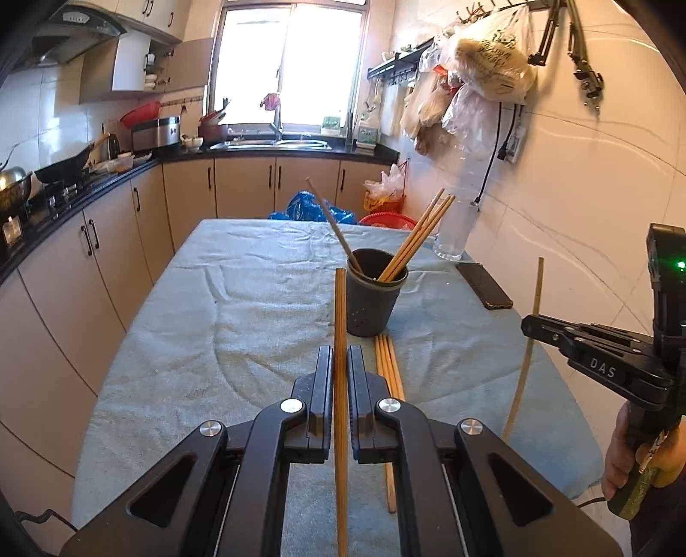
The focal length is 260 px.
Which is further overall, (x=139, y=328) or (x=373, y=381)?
(x=139, y=328)

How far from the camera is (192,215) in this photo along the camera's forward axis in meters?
1.432

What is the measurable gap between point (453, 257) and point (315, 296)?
382 mm

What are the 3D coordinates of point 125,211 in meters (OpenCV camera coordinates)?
(-1.026, -0.353, 0.912)

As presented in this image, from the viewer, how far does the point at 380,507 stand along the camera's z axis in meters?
0.180

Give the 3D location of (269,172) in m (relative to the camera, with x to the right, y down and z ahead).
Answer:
(-0.408, -0.649, 1.369)

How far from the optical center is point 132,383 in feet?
0.754

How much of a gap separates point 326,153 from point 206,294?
124.9cm

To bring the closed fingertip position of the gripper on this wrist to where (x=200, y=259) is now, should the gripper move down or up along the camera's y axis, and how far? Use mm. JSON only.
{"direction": "up", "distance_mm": 86}

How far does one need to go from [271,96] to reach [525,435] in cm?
194.8

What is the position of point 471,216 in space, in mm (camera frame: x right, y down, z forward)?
(309, -163, 552)

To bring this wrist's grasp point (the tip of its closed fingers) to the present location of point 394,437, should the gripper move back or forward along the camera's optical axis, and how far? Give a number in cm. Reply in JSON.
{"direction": "back", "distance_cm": 6.2}

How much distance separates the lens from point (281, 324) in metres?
0.365

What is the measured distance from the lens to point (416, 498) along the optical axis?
41mm

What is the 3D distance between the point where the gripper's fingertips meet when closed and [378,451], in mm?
68

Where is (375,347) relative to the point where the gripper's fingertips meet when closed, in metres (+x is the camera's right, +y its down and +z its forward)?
(0.048, 0.051, 0.226)

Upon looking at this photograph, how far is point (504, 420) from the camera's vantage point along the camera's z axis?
266 mm

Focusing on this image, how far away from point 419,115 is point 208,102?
160.7 centimetres

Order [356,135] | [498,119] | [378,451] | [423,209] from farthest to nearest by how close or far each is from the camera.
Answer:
[356,135], [423,209], [498,119], [378,451]

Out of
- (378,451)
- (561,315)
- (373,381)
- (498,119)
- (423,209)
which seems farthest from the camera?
(423,209)

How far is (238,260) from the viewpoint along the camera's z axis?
1.573ft

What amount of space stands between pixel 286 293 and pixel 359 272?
142mm

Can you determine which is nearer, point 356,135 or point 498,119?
point 498,119

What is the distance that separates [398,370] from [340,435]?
0.736ft

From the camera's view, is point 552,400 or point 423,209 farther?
point 423,209

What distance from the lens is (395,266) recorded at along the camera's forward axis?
1.134 ft

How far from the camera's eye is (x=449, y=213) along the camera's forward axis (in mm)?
570
